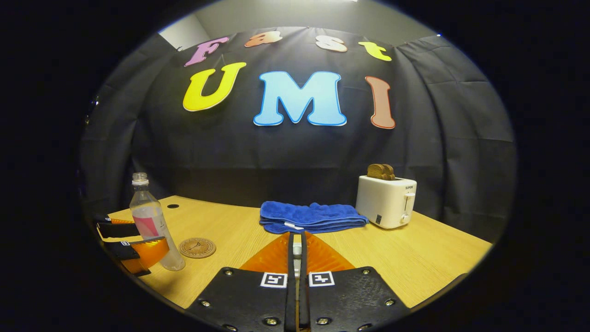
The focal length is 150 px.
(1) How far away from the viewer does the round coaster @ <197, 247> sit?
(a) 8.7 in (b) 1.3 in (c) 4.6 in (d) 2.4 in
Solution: a
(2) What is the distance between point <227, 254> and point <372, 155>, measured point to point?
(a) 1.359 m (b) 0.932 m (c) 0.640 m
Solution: c
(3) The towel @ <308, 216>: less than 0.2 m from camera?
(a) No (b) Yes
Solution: a
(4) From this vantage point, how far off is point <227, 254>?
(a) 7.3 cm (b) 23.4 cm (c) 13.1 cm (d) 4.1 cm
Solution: b
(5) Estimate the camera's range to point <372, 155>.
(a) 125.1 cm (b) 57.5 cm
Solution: b
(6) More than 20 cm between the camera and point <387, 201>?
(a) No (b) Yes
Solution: b
